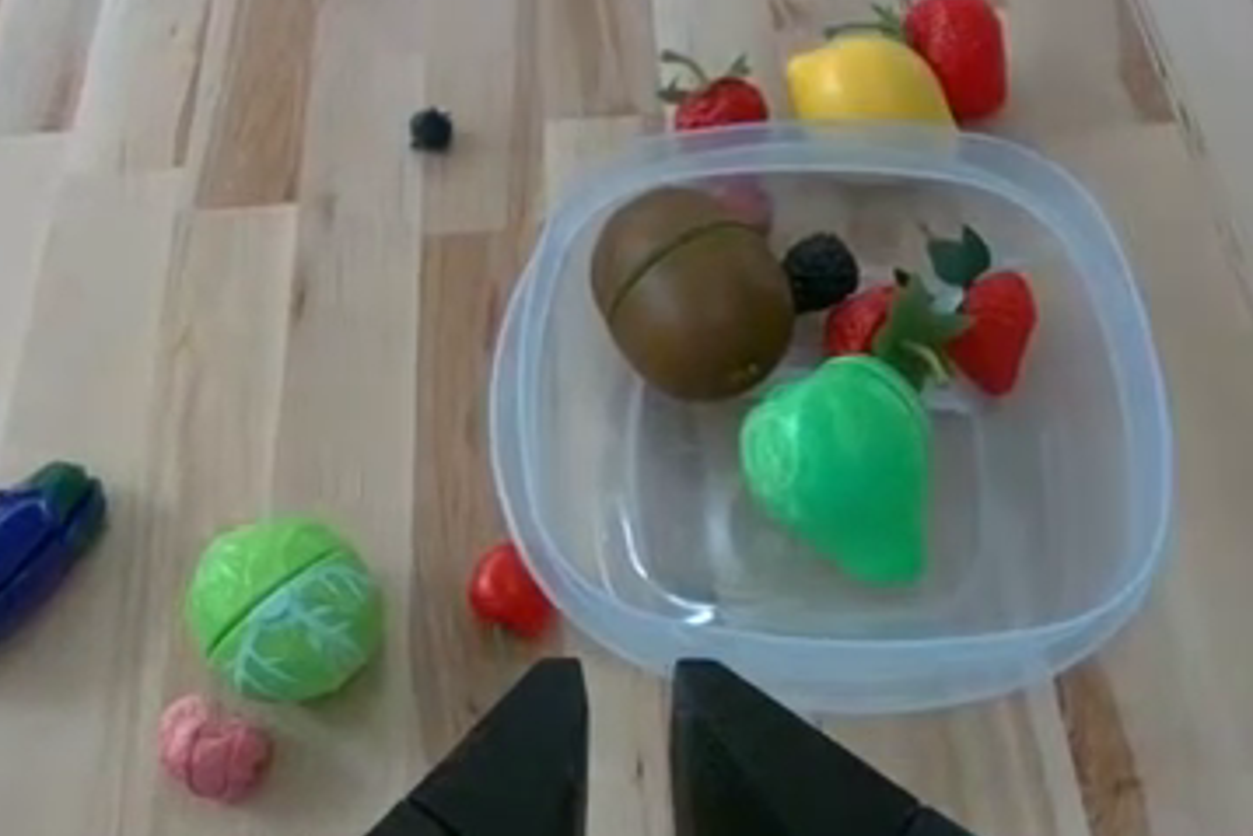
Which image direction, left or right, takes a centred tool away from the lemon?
left
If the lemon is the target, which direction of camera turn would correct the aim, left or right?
right
